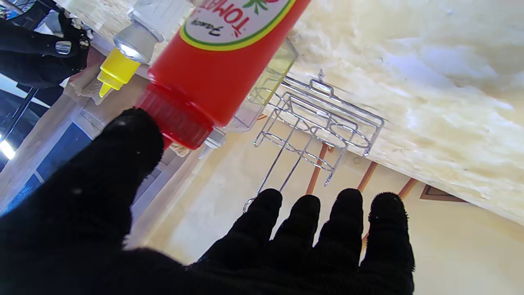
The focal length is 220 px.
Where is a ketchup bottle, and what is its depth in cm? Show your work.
Pixel: (206, 70)
Opposite edges: (178, 32), (254, 83)
Apparent size = √((254 − 178)² + (83 − 32)²) = 92 px
Real size ≈ 3.8 cm
Distance from the camera = focal length × real size ÷ apparent size = 220 × 3.8 ÷ 92 = 9.1 cm
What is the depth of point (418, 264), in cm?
34.9
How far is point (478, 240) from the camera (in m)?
0.325
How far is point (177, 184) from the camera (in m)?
0.525
